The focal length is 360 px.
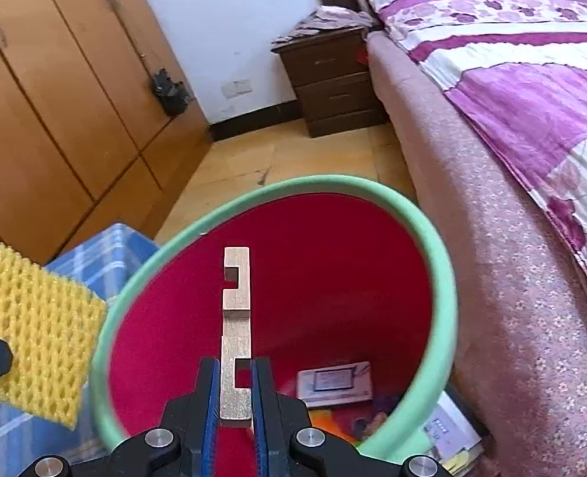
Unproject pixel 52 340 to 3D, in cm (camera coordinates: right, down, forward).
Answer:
(-12.1, 5.0, 14.8)

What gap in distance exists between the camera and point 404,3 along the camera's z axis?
53.49 inches

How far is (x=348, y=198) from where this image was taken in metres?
0.269

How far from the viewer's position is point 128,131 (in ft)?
4.632

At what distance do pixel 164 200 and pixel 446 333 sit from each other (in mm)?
1626

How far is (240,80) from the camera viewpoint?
2.026 m

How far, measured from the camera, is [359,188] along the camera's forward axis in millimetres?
256

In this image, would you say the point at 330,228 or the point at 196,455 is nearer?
the point at 196,455

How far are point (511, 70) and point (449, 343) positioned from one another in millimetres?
684

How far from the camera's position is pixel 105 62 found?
4.252 ft

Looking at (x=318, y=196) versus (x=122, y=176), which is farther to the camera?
(x=122, y=176)

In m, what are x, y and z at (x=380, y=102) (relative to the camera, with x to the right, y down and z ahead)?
(0.447, -0.680, 1.687)

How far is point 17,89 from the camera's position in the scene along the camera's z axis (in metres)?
0.845

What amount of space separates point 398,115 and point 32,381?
3.632 feet

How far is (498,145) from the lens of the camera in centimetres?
46.8

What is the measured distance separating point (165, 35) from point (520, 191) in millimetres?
2084

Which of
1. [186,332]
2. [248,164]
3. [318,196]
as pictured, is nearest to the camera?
[318,196]

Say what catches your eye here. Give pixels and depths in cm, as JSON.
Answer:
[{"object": "red bin", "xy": [355, 278], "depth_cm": 32.2}]
